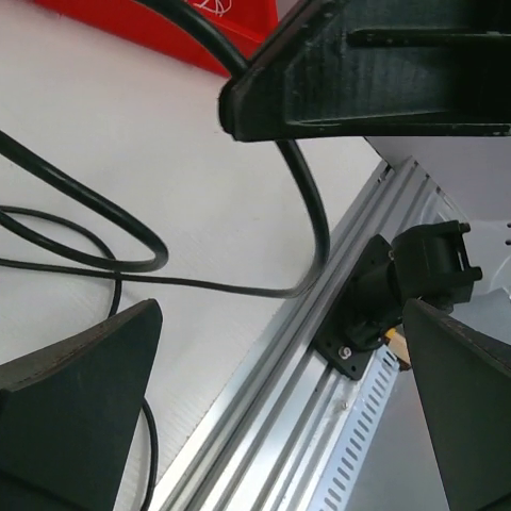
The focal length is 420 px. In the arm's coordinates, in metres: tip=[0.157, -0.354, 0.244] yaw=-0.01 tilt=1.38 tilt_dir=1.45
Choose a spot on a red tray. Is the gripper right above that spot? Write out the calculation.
Red tray: at (245, 31)
Spot straight below the gripper: (125, 397)
Error right in the image ~ 0.041 m
Error up in the image ~ 0.372 m
Image right, in the arm's axes = (cos(yaw), sin(yaw)) = (cos(-0.01), sin(-0.01)) = (1.000, -0.010)
Image up, in the arm's axes = (-sin(yaw), cos(yaw)) = (0.010, 1.000)
Move = error right * image right + error up * image up = 0.041 * (1.000, -0.010) + 0.372 * (0.010, 1.000) = (0.045, 0.372) m
Goal = tip + move = (0.157, -0.354) + (0.045, 0.372) = (0.202, 0.018) m
Length of the move = sqrt(0.045**2 + 0.372**2) = 0.375 m
Lined up (within 0.02 m)? 0.375 >= 0.02, so no
